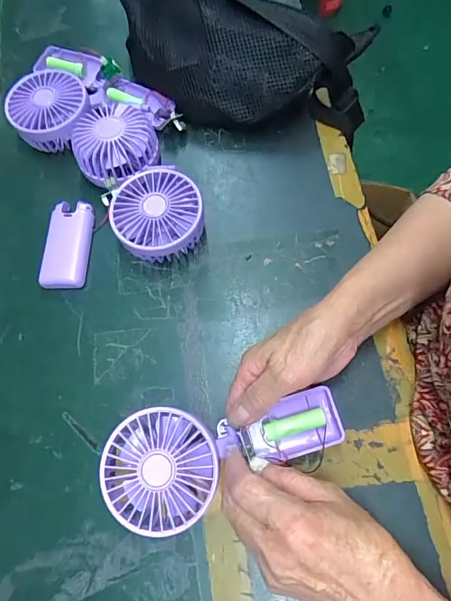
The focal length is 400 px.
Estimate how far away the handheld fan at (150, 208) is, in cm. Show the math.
Endpoints: (160, 165), (160, 262)
True size: about 9.3 cm
Size in the image = 262 - 165 = 97 px
Depth = focal length * true size / size in the image = 400 * 9.3 / 97 = 38.4 cm
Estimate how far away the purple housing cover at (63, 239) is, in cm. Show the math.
Endpoints: (78, 201), (63, 289)
True size: about 8.9 cm
Size in the image = sqrt((78 - 63)^2 + (289 - 201)^2) = 89 px
Depth = focal length * true size / size in the image = 400 * 8.9 / 89 = 40.0 cm
